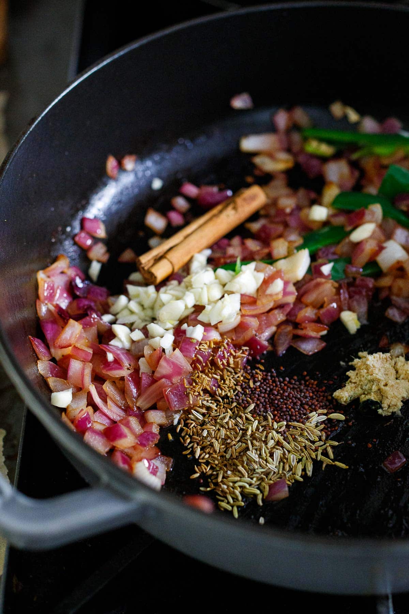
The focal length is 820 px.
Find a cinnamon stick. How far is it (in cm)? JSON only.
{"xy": [199, 234], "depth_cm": 38.8}
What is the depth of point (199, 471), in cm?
32.3
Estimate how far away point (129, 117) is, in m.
0.412
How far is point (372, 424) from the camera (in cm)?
33.7
